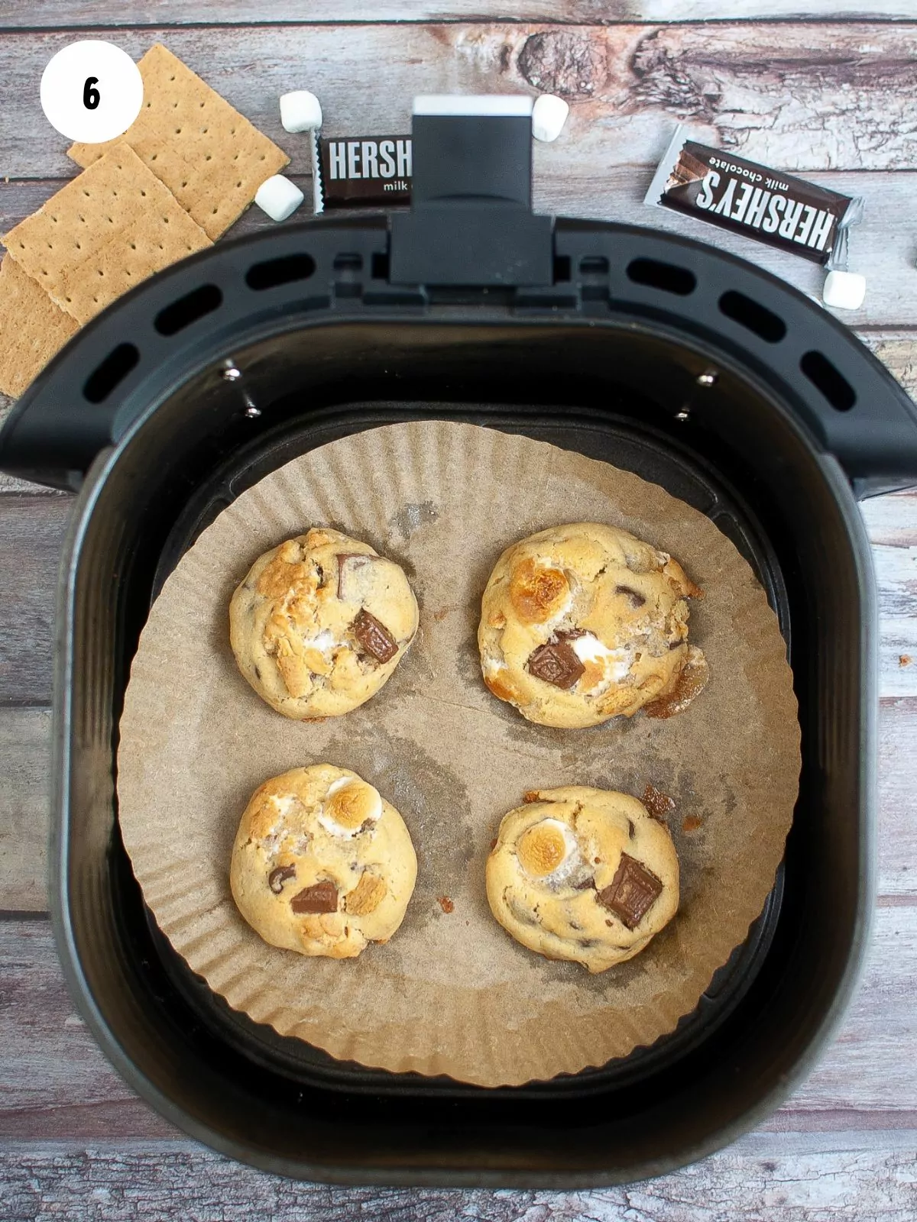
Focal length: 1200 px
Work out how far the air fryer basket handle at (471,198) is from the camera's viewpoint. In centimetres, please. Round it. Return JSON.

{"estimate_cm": 31}

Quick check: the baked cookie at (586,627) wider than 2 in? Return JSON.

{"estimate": true}

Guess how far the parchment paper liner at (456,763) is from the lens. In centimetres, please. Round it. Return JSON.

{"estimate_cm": 38}

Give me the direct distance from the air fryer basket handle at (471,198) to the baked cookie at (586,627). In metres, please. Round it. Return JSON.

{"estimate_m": 0.13}

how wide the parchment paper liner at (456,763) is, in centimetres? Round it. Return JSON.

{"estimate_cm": 20}

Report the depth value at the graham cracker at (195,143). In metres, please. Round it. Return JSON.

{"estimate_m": 0.40}

